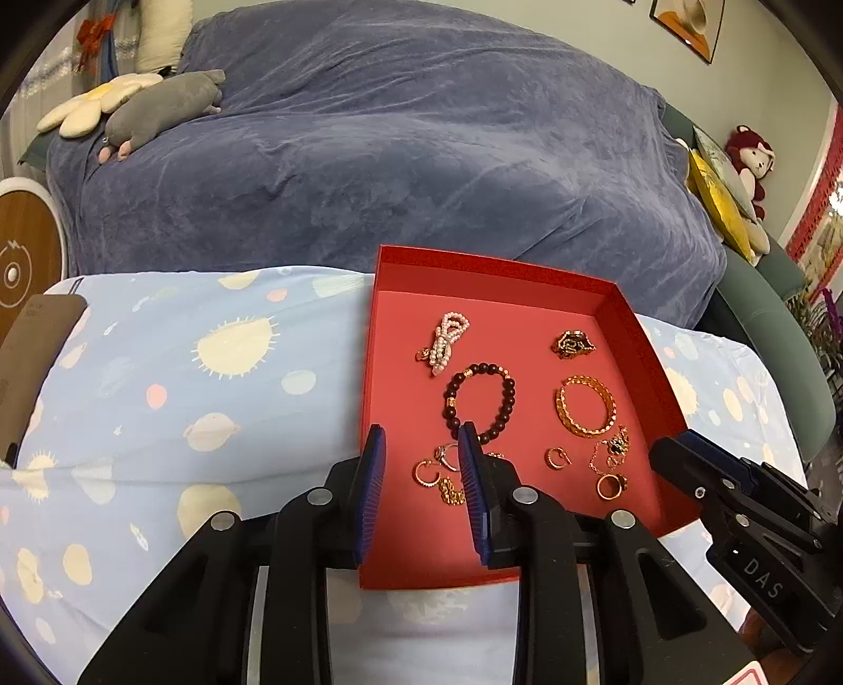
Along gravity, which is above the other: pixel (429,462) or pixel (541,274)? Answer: It's pixel (541,274).
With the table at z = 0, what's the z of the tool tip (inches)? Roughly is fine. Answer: The drop is 3 inches.
